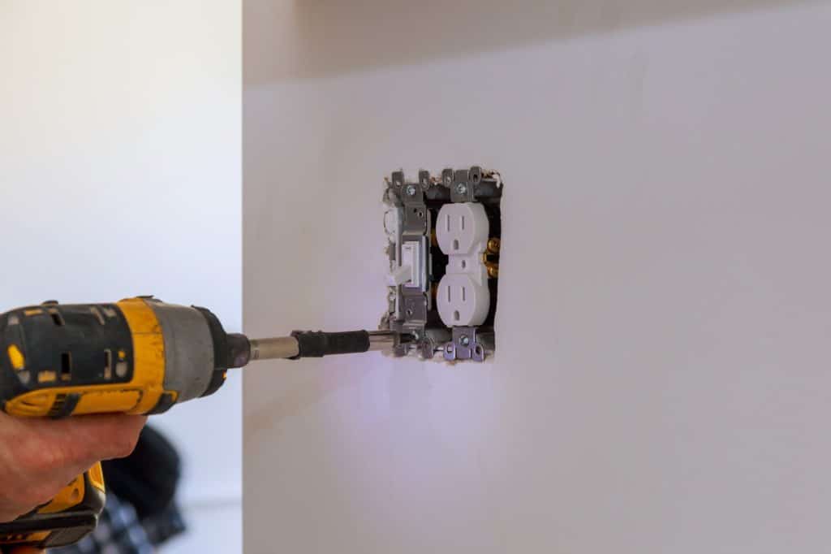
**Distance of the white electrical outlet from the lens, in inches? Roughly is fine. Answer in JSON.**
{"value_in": 28}

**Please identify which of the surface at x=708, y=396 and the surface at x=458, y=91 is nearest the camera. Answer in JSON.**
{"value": "surface at x=708, y=396"}

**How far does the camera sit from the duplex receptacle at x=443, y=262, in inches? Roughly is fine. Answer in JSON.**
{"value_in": 29}

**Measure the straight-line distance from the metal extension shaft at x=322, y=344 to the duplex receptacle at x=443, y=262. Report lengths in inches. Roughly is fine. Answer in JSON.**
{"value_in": 4}

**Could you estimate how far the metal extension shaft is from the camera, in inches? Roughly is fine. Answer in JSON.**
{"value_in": 26}

